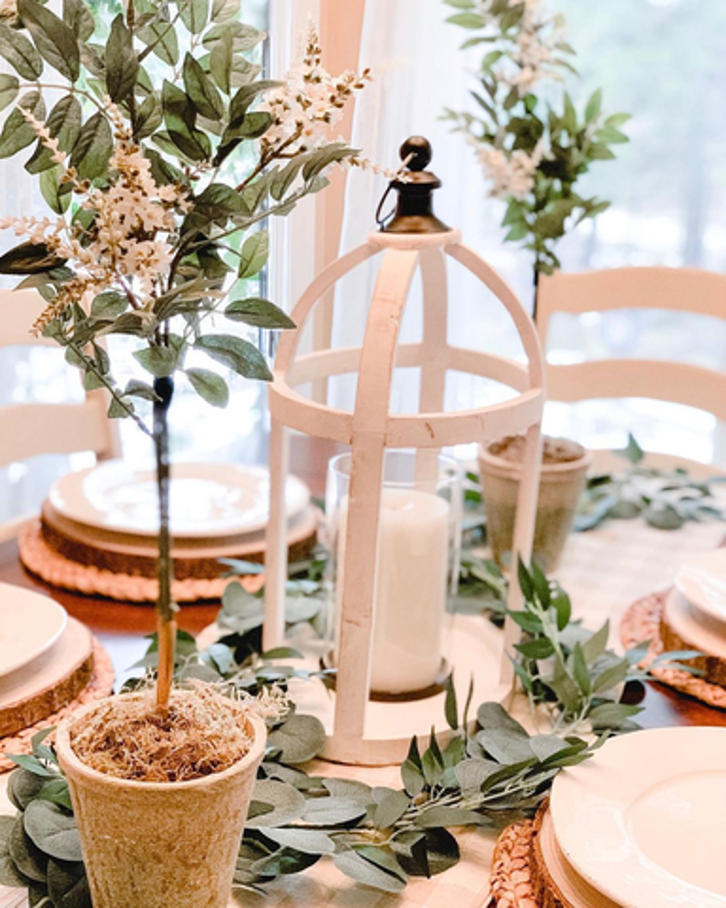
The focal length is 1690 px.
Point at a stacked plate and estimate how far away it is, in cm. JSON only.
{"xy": [195, 515], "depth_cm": 177.2}
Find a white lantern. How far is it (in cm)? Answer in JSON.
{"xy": [373, 445], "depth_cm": 133.8}
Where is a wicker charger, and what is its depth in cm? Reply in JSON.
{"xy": [133, 570], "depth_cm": 170.3}
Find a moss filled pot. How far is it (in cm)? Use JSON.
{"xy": [549, 500], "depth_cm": 178.4}
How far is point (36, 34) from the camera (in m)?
1.134
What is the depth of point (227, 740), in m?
1.197
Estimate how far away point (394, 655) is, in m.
1.481
